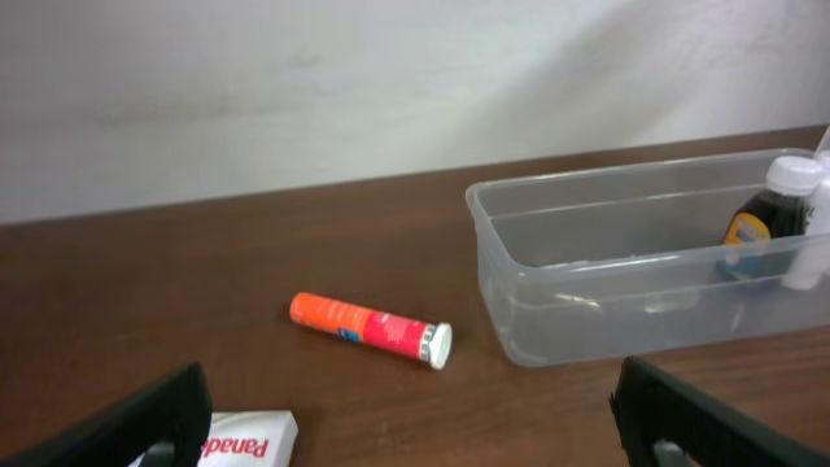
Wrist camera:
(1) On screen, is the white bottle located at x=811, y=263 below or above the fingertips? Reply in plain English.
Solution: The white bottle located at x=811, y=263 appears above the fingertips in the picture.
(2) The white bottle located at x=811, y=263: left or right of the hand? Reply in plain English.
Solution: Going by the photo, right.
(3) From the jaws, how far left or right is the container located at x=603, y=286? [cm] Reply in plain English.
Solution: It comes to 12.0 cm to the right.
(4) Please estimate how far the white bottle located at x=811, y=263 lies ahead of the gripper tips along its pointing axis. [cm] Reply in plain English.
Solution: Estimated 17.2 cm.
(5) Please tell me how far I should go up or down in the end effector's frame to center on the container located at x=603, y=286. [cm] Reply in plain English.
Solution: It's 7.4 cm down in the gripper's frame.
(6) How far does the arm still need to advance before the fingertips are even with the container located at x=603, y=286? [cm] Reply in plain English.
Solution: That'd be 15.4 cm.
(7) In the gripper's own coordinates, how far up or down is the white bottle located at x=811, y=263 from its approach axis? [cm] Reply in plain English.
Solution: It's 6.9 cm down.
